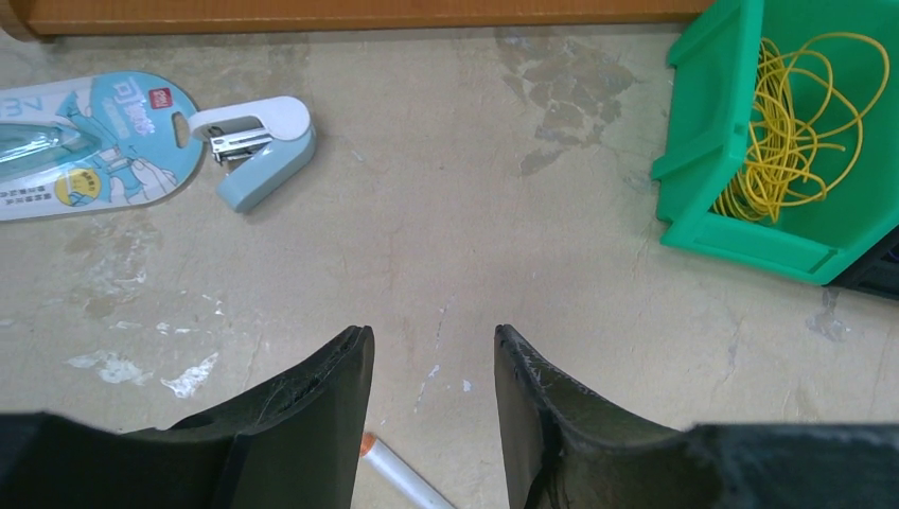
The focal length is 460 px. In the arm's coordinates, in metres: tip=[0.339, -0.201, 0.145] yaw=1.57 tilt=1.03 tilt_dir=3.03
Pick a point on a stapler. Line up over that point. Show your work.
Stapler: pixel (260, 132)
Spot straight below the gripper: (403, 340)
Gap right in the image ≈ -0.085 m
Gap up in the image ≈ 0.114 m
Image right, in the arm's axes = (cos(yaw), sin(yaw)) = (cos(1.57), sin(1.57)) = (0.001, 1.000)
Image up, in the arm's axes = (-sin(yaw), cos(yaw)) = (-1.000, 0.001)
Move = gap right · image right + gap up · image up = -0.085 · (0.001, 1.000) + 0.114 · (-1.000, 0.001) = (-0.114, -0.085) m
New position = tip + move = (0.339, -0.201) + (-0.114, -0.085) = (0.225, -0.286) m
Distance to move = √((-0.114)² + (-0.085)²) = 0.142 m
Lined up already (within 0.02 m)? 0.142 ≥ 0.02, so no
